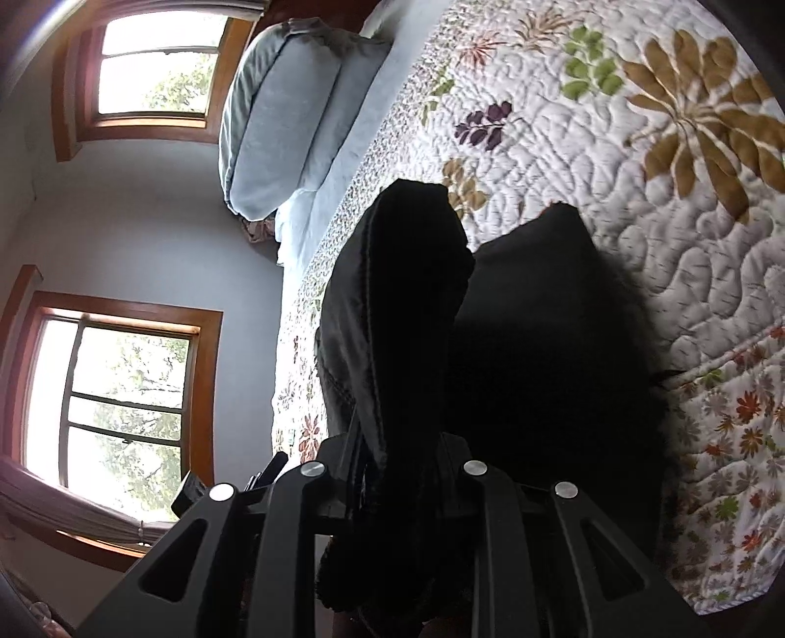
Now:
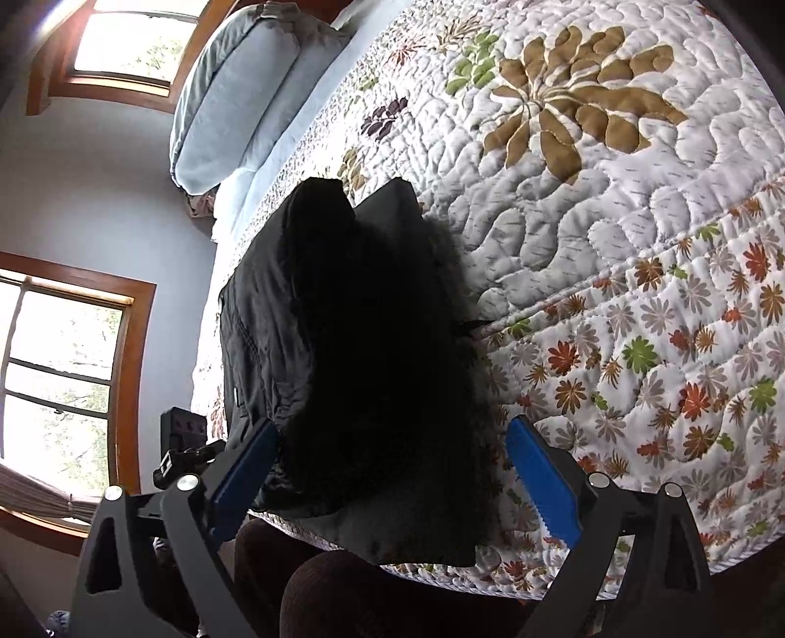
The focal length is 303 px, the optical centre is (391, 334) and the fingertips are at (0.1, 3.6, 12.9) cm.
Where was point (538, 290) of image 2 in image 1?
[728, 340]
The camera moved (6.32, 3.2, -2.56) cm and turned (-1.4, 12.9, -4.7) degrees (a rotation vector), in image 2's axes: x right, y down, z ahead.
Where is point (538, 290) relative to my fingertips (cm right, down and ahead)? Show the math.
Match in image 1: (728, 340)
Lens distortion: too large to triangulate
Depth by eye ≈ 12.5 cm
Right of the camera ≈ 6.7 cm
Down from the camera ≈ -2.0 cm
From the fingertips = (right, down, depth) - fingertips = (6.7, -2.0, 12.5) - (0.1, 3.6, 12.9) = (6.6, -5.6, -0.4) cm
Would the fingertips close on that exact spot? no
